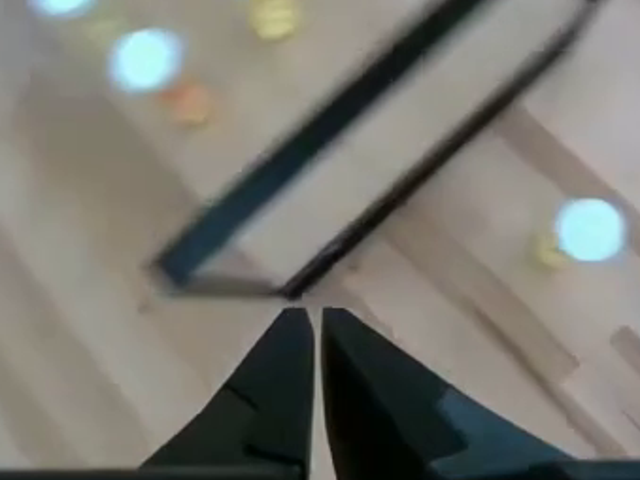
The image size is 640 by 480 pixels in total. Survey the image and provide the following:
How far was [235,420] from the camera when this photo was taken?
0.218ft

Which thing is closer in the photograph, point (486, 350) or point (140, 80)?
point (140, 80)

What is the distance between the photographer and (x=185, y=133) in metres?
0.31

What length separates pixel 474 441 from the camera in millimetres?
65

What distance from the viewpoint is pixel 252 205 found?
6.21 inches

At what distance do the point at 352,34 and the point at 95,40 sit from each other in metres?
0.14

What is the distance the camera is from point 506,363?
1.035ft

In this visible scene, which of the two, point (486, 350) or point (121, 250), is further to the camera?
point (121, 250)

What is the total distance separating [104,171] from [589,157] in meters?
0.27

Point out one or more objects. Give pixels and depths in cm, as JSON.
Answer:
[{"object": "nearby loose bottle", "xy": [588, 231], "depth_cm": 25.9}]

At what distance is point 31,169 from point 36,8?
0.355 feet

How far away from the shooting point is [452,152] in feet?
1.03

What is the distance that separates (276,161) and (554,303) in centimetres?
21.0

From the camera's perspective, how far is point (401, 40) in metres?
0.15

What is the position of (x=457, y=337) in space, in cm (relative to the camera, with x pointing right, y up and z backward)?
(6.9, -4.9, -32.1)

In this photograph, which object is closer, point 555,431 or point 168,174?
point 555,431

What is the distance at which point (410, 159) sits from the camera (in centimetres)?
29.0

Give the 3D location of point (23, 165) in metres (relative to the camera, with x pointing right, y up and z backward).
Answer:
(-0.187, 0.047, -0.372)
